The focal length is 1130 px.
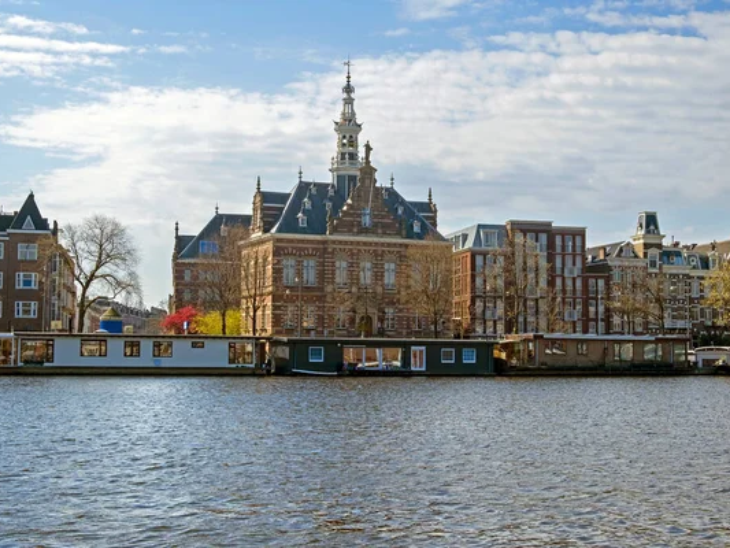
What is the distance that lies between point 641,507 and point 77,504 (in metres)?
15.6

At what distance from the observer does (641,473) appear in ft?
123

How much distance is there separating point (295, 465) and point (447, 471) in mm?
5291

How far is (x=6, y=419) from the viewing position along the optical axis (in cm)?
5271

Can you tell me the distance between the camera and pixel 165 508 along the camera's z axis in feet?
100

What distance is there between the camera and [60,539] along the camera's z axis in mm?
26741

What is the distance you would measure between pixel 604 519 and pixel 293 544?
8.47 m

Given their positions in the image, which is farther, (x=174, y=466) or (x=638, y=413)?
(x=638, y=413)

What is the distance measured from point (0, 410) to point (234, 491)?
28545 millimetres

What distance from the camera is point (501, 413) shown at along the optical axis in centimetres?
6010

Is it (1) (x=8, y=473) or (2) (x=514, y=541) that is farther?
(1) (x=8, y=473)

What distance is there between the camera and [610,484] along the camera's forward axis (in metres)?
35.1

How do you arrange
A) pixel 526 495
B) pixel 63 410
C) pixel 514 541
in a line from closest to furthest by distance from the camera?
1. pixel 514 541
2. pixel 526 495
3. pixel 63 410

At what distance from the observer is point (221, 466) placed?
38.3m

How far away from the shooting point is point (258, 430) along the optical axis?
49.5 meters

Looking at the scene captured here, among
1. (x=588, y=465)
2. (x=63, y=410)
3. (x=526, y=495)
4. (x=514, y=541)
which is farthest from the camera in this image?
(x=63, y=410)

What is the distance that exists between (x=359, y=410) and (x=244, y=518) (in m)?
31.3

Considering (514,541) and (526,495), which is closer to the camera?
(514,541)

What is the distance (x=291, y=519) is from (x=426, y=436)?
1899 cm

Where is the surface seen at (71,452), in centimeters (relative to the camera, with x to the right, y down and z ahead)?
(-1073, 654, 4141)

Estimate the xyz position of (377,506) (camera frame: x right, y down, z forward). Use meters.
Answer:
(0.34, 6.40, 31.17)

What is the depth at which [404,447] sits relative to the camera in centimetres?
4378

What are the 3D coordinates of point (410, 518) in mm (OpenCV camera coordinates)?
(1175, 6354, 29371)
